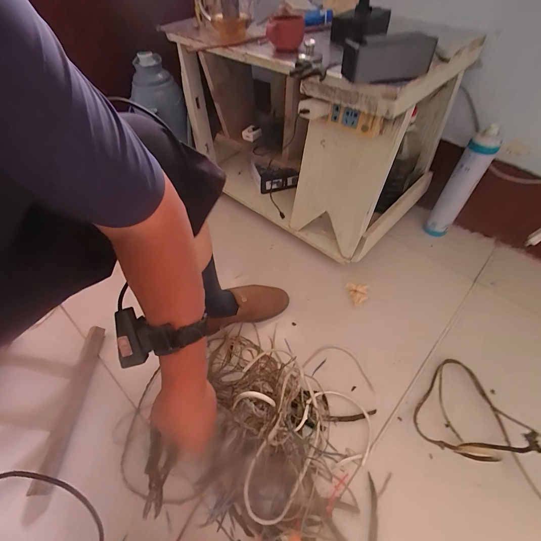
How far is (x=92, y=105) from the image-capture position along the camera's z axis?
20.7 centimetres

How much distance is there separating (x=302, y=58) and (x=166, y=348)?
0.545 m

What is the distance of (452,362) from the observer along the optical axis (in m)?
0.624

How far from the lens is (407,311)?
28.22 inches

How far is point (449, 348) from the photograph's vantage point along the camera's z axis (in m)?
0.655

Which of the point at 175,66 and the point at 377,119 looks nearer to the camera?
the point at 377,119

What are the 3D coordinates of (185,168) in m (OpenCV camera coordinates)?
(-0.115, -0.138, 0.393)

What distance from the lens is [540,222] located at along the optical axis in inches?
28.74

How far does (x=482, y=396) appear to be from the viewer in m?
0.579

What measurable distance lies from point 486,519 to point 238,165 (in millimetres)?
1006

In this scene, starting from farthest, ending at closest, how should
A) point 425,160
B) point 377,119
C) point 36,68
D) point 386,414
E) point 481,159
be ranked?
point 425,160, point 481,159, point 386,414, point 377,119, point 36,68

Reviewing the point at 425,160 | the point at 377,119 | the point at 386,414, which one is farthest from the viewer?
the point at 425,160

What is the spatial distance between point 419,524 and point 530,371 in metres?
0.387

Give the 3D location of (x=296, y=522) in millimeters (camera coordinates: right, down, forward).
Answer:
(42, 410, 474)

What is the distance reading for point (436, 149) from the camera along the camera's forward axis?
774mm

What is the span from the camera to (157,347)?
0.334m

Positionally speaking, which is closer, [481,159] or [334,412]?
[334,412]

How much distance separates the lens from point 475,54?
58.5 cm

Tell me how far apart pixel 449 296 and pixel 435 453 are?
37.1 centimetres

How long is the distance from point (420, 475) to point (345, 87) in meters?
0.686

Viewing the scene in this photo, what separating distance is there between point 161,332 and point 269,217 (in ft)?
1.950

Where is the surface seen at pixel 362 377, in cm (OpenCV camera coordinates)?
(19.8, 23.0, 62.5)
